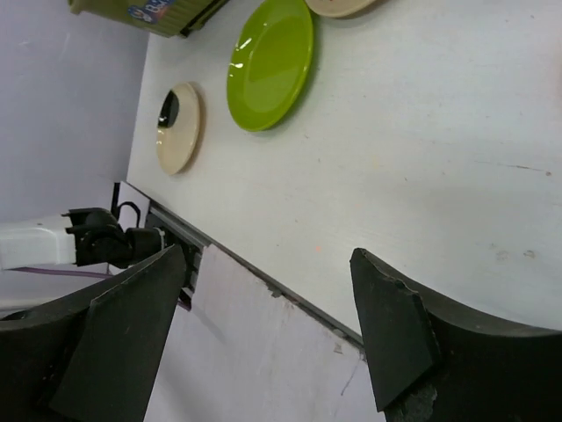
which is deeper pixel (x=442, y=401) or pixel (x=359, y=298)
pixel (x=359, y=298)
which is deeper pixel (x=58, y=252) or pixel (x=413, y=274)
pixel (x=58, y=252)
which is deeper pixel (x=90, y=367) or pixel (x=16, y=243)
pixel (x=16, y=243)
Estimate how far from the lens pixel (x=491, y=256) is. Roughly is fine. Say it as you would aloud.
nine inches
